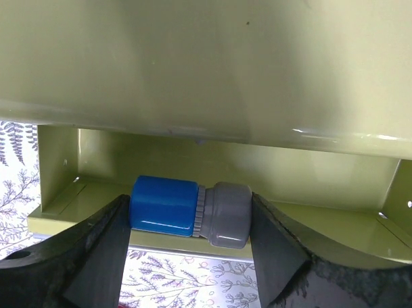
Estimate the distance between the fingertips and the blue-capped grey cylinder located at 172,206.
16 mm.
